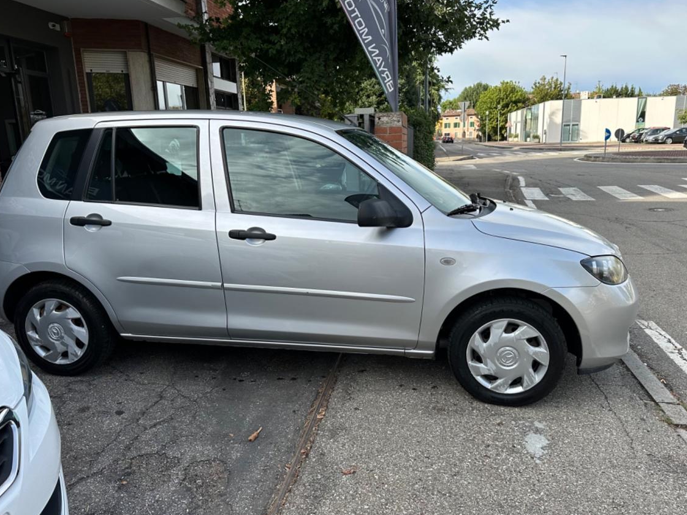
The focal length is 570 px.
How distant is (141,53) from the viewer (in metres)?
12.2

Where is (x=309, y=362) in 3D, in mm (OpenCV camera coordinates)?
(-256, 785, 4236)

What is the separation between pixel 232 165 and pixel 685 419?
3.18m

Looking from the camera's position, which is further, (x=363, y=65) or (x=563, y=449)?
(x=363, y=65)

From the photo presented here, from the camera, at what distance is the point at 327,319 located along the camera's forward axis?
11.7ft

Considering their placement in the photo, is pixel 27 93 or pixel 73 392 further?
pixel 27 93

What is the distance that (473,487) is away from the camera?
8.99ft

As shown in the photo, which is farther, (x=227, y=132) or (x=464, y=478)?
(x=227, y=132)

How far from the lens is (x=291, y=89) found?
964cm

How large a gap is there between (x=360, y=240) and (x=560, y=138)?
241 ft

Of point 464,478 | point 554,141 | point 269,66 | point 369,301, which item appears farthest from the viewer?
point 554,141

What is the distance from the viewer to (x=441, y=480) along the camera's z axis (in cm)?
280

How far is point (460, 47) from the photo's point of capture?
1001 cm

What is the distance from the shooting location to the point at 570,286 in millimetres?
3262

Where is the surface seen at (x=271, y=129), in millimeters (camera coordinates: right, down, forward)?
(-457, -818, 3648)

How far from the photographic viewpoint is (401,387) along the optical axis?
380 centimetres

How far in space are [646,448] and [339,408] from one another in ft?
5.75

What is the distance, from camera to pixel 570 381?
3.86 m

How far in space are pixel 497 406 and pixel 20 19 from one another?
1076 cm

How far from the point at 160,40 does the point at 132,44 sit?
1104mm

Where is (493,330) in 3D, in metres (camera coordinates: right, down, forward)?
(0.90, 0.44, 3.38)

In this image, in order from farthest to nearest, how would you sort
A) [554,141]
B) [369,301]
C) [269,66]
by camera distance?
[554,141]
[269,66]
[369,301]

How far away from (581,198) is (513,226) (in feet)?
40.1
